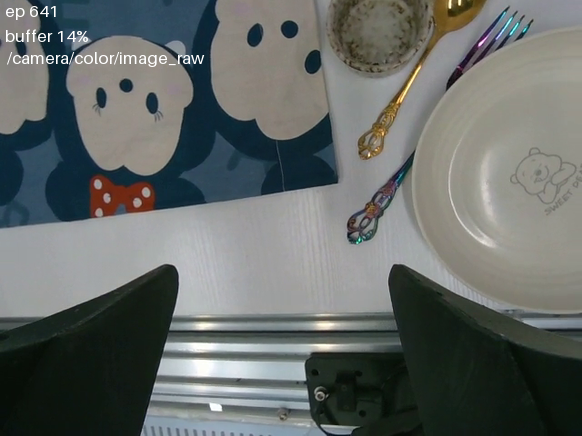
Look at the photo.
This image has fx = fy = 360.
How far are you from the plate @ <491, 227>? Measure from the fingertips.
21.0 centimeters
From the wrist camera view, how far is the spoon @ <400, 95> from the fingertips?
19.9 centimeters
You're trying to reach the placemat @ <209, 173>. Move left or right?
left
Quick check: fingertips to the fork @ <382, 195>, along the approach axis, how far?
12.7 centimeters
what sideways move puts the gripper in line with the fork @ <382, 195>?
right: 8.1 centimeters
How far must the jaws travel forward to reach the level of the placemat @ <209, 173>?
16.8 centimeters
